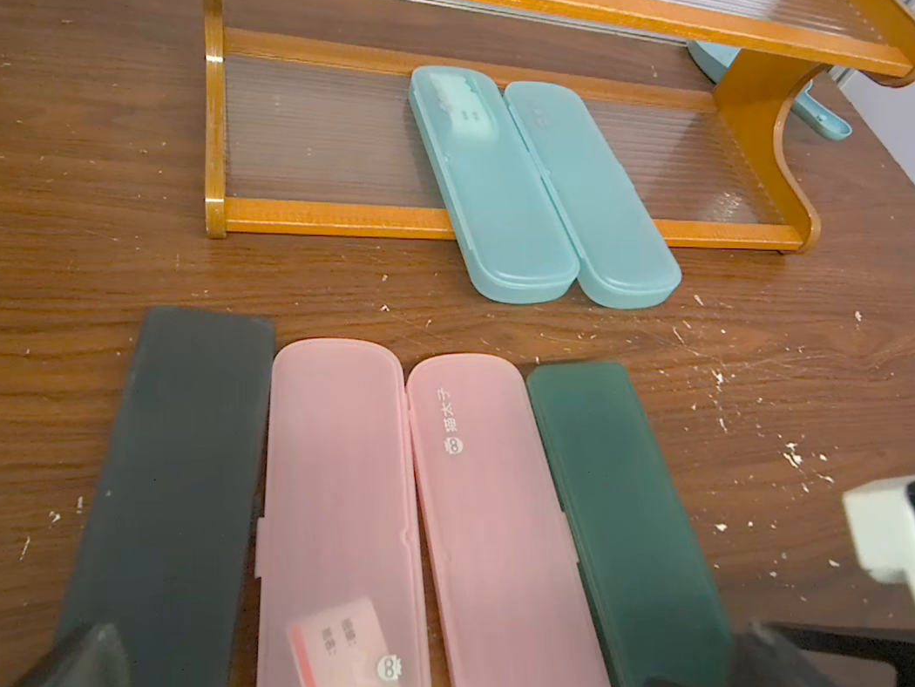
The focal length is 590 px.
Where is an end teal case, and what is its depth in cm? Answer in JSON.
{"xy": [630, 271], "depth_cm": 39.7}
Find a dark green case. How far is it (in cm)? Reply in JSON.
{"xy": [660, 616], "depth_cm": 29.3}
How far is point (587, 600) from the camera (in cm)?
29.7
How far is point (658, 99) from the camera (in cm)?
57.9
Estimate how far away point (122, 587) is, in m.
0.24
